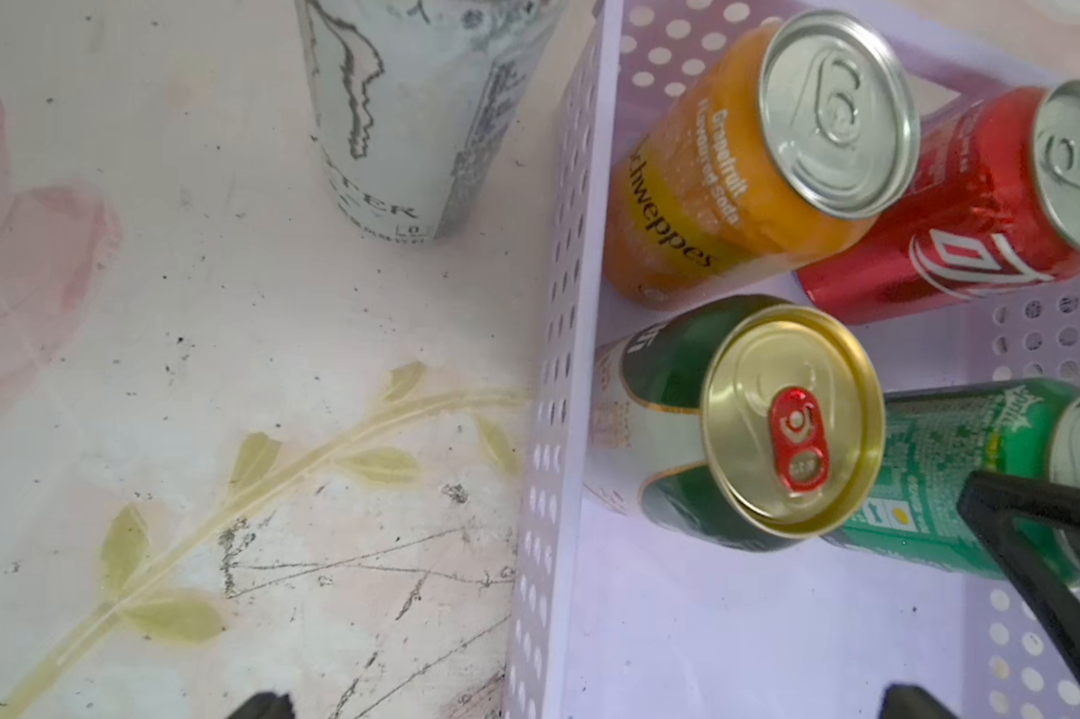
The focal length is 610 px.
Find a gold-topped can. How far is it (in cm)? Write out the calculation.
Pixel: (734, 448)
Opposite edges: (726, 545), (748, 296)
Apparent size = sqrt((748 - 726)**2 + (545 - 296)**2) = 250 px
Actual size ~ 6.0 cm
Distance = focal length * actual size / apparent size = 610 * 6.0 / 250 = 14.6 cm
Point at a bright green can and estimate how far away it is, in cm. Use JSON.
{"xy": [1042, 429], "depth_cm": 18.7}
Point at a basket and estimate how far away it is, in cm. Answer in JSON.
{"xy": [679, 678], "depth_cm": 25.9}
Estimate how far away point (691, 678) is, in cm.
26.1
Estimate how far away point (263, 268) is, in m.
0.221
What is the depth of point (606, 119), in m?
0.179
